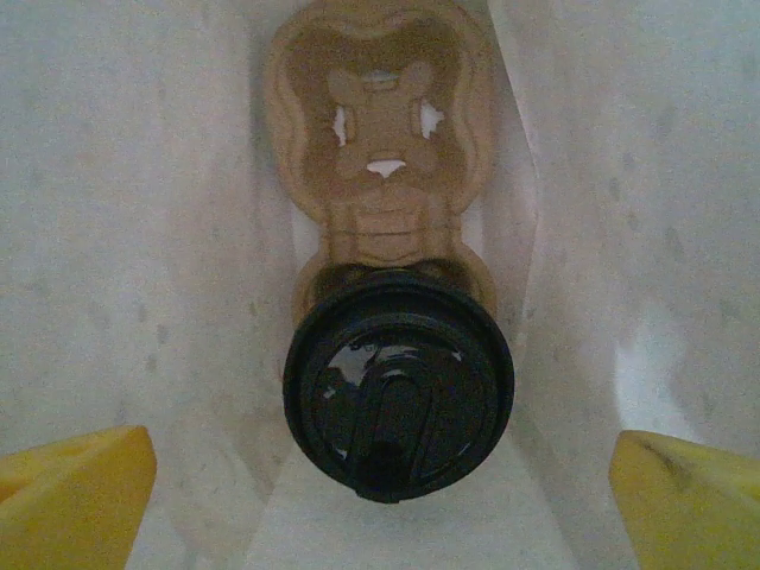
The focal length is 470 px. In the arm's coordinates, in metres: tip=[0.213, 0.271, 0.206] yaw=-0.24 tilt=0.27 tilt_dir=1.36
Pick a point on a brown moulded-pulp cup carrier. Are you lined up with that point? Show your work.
Brown moulded-pulp cup carrier: pixel (380, 156)
Where the gripper would land: (385, 342)
Error right in the image ≈ -0.003 m
Error up in the image ≈ 0.070 m
Image right, in the arm's axes = (cos(yaw), sin(yaw)) = (cos(-0.24), sin(-0.24)) = (0.971, -0.238)
Image up, in the arm's axes = (-sin(yaw), cos(yaw)) = (0.238, 0.971)
Move = error right × image right + error up × image up = -0.003 × (0.971, -0.238) + 0.070 × (0.238, 0.971) = (0.014, 0.069) m
Target = tip + move = (0.213, 0.271) + (0.014, 0.069) = (0.227, 0.340) m
Distance to move = √(0.014² + 0.069²) = 0.070 m
Lined up (within 0.02 m)? 0.070 ≥ 0.02, so no
